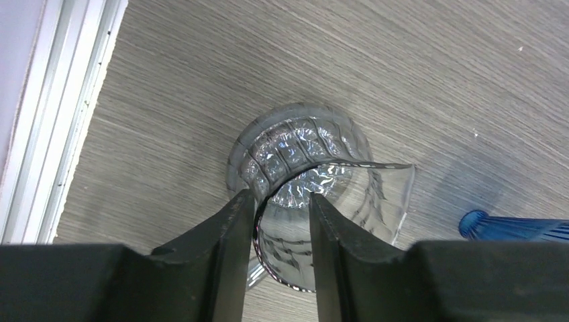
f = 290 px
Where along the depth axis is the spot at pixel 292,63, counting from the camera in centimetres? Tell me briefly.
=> 20.6 cm from the camera.
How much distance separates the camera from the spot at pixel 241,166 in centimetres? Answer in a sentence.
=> The camera is 20.7 cm from the spot at pixel 241,166.
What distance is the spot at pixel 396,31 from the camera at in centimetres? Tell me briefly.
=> About 20.9 cm.
